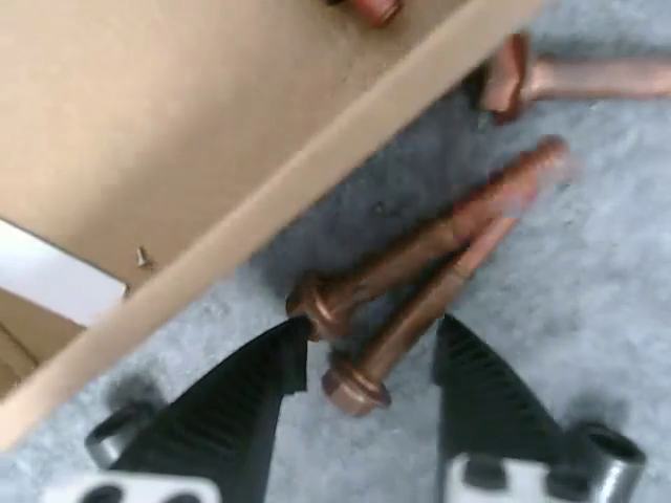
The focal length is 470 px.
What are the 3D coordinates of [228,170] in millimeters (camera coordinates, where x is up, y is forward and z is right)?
(21, 119, -27)

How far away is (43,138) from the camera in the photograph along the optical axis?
0.118 metres

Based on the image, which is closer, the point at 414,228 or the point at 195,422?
the point at 195,422

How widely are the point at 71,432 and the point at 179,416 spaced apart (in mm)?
70

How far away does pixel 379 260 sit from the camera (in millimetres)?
118

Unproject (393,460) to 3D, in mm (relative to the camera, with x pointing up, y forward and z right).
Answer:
(-61, 138, 17)

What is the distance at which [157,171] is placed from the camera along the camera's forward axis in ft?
0.393

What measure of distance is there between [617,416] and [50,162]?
0.545 feet

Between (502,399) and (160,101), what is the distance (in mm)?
103

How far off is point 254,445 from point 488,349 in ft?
0.188

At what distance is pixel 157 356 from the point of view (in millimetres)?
132

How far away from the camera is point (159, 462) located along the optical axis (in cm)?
8.1

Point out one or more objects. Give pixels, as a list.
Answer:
- cardboard box (314, 167)

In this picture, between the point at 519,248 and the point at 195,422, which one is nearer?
the point at 195,422

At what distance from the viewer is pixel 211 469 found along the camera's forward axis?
0.267ft

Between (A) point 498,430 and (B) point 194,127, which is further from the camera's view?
(B) point 194,127

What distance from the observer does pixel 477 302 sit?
126 millimetres

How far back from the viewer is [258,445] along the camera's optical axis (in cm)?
9.3
